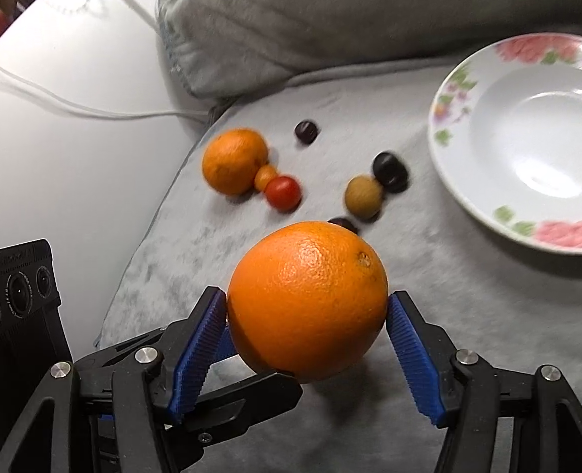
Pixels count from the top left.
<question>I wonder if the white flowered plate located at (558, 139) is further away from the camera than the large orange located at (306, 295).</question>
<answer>yes</answer>
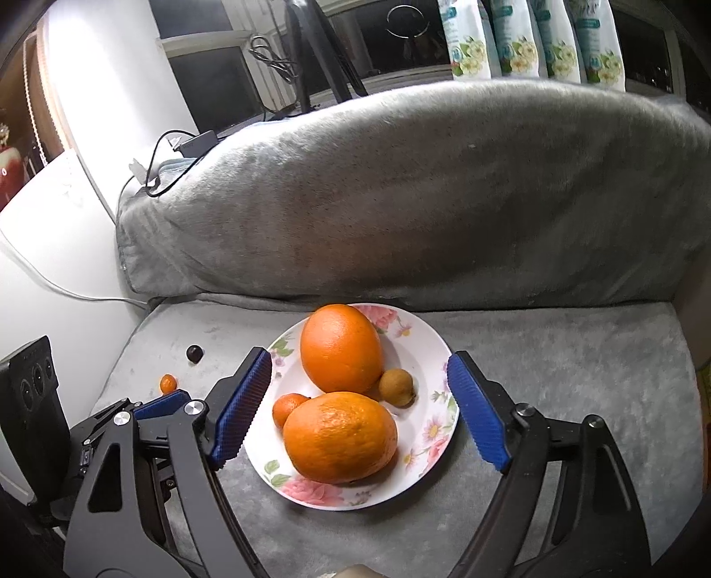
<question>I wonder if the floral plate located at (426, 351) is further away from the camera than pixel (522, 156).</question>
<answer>yes</answer>
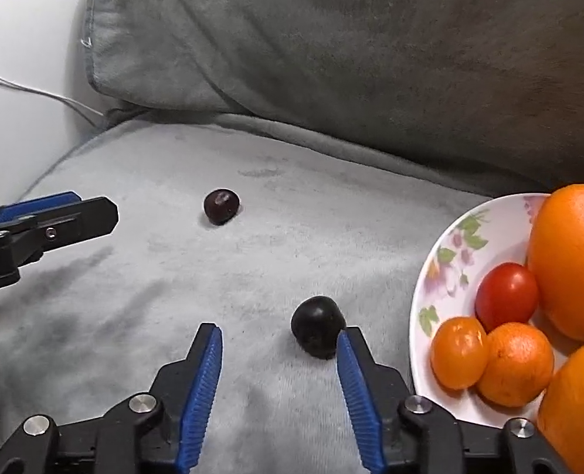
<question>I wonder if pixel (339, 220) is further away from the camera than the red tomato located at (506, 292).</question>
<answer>yes</answer>
